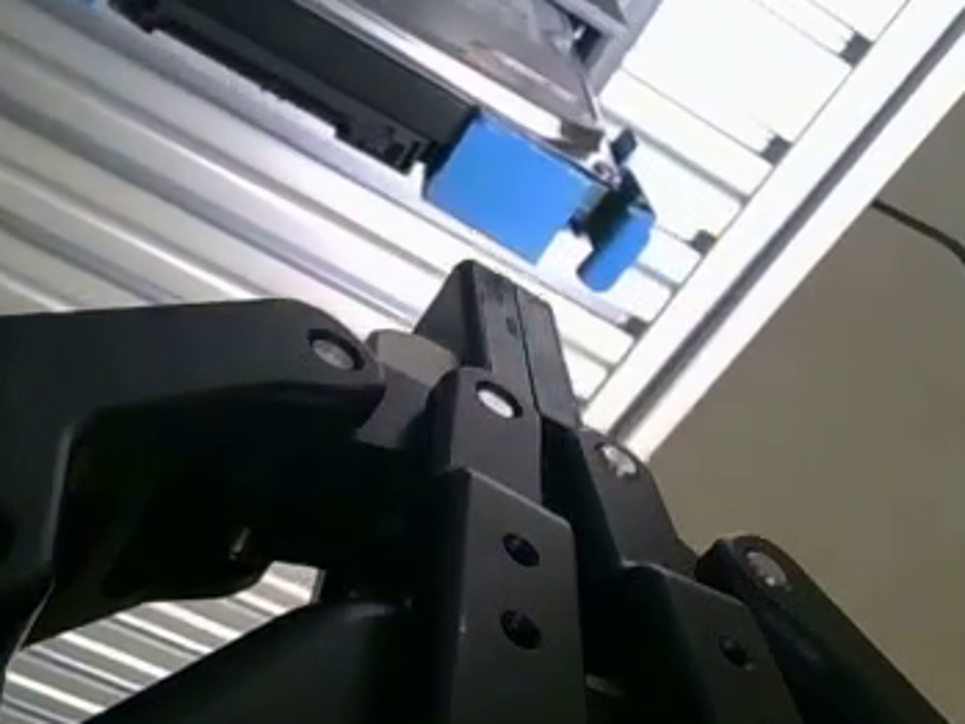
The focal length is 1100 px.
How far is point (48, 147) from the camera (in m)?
0.367
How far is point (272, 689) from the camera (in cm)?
7.6
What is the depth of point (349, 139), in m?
0.205
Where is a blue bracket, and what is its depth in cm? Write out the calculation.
Pixel: (501, 183)
Edge pixels: (457, 143), (652, 229)
Span in the image = sqrt((652 - 457)^2 + (229 - 143)^2) = 213 px
Real span: about 4.0 cm
Depth = focal length * real span / span in the image = 1100 * 4.0 / 213 = 20.7 cm
